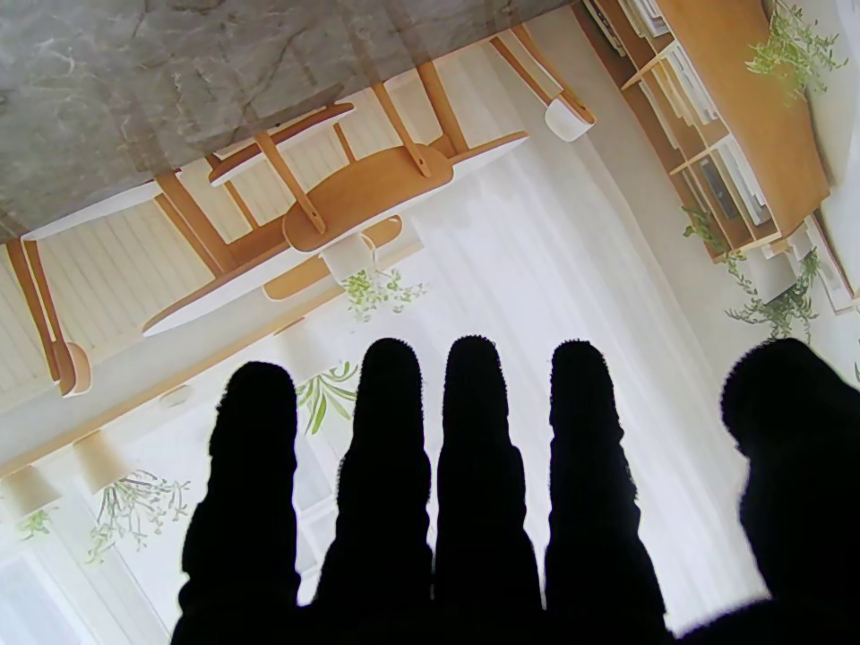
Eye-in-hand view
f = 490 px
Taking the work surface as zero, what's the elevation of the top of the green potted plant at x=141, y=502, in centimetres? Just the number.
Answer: 27.9
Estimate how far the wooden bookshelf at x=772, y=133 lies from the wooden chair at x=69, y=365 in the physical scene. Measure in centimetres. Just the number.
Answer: 80.8
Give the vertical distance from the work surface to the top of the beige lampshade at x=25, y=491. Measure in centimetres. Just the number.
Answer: 20.9
